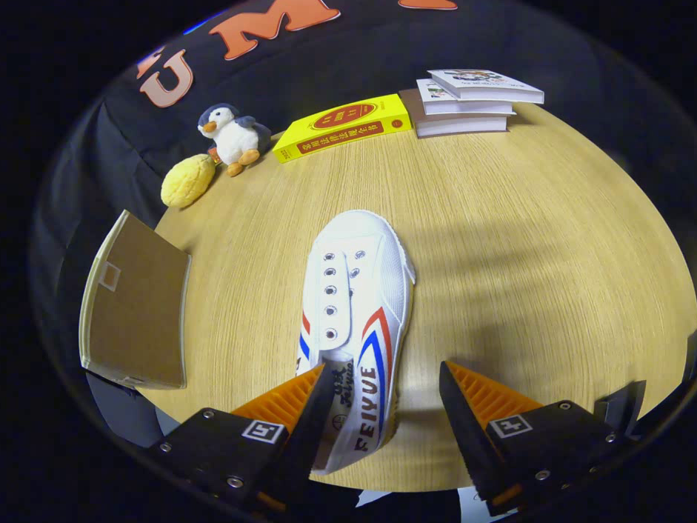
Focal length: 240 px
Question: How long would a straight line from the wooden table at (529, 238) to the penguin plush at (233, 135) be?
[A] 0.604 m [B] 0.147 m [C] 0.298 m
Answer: [A] 0.604 m

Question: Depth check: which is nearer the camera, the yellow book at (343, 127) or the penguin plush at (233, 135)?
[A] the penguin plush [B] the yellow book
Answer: [B] the yellow book

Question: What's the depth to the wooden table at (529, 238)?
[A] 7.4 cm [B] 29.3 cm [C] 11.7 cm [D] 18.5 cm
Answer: [D] 18.5 cm

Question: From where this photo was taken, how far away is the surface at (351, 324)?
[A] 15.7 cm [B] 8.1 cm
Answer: [A] 15.7 cm

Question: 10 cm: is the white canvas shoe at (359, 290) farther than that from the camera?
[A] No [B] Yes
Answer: [B] Yes

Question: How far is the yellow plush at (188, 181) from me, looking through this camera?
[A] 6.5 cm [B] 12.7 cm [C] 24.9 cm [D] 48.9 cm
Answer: [D] 48.9 cm

